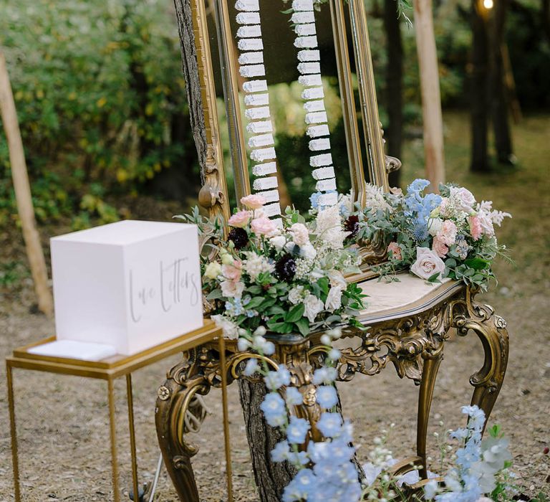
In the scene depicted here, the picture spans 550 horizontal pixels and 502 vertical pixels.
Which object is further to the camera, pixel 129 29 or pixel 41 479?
pixel 129 29

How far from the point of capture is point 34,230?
529cm

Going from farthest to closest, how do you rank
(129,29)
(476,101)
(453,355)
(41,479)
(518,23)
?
(518,23), (476,101), (129,29), (453,355), (41,479)

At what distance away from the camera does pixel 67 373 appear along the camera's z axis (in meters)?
1.65

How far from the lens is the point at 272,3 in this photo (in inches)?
97.2

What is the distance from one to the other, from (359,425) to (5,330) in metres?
2.84

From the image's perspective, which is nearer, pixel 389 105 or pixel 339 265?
pixel 339 265

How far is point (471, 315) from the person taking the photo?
8.54 feet

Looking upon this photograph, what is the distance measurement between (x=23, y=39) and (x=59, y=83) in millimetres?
467

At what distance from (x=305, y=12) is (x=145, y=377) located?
2711mm

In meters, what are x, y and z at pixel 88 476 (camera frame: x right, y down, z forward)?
(-0.81, 0.98, 3.25)

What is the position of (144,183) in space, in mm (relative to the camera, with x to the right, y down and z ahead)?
(-1318, -675, 7531)

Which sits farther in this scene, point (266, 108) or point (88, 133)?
point (88, 133)

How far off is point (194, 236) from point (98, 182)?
5.75 m

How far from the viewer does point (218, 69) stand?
7.66 ft

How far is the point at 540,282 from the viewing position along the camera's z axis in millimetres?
6148

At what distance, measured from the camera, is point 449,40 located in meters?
13.8

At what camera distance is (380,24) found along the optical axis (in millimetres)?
8945

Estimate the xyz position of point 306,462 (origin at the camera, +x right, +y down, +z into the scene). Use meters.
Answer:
(0.08, 0.50, 1.79)

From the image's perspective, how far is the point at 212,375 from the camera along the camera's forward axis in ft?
7.00

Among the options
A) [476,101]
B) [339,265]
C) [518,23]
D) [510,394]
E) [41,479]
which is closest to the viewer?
[339,265]

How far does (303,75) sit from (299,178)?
355mm

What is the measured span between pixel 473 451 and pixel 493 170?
8.28 metres
